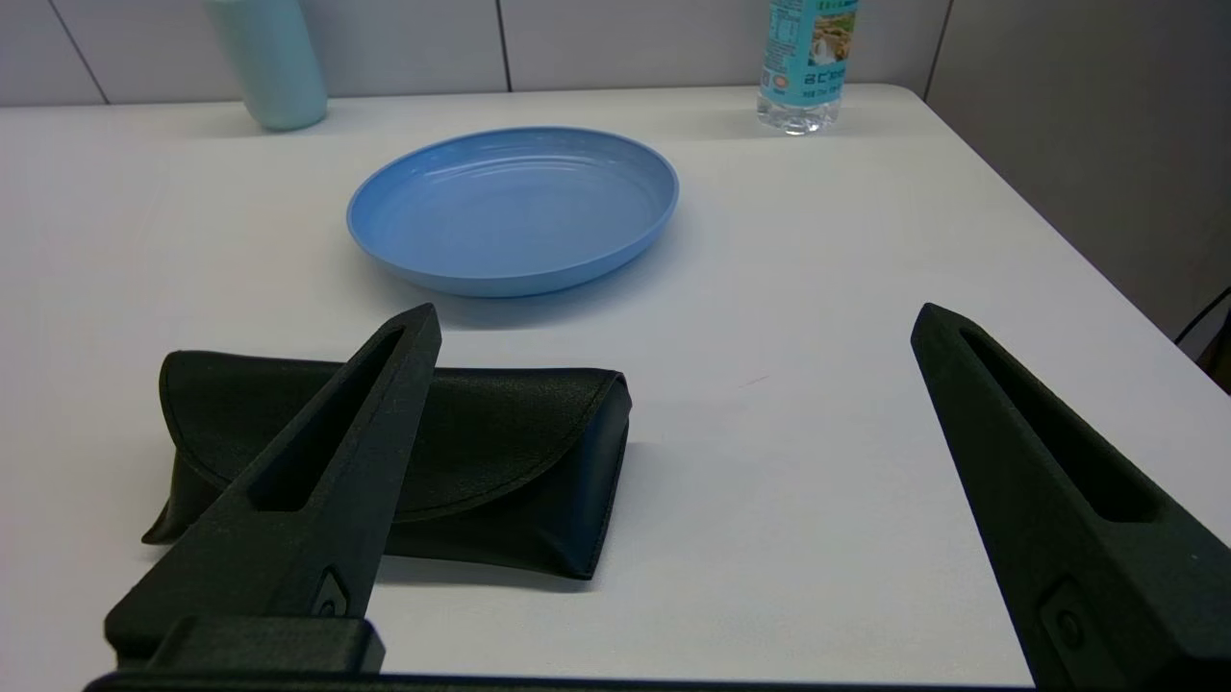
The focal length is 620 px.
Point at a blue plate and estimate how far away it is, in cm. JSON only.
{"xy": [506, 212], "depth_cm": 40.3}
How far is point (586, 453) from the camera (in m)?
0.204
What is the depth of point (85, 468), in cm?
24.4
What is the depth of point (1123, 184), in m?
0.657
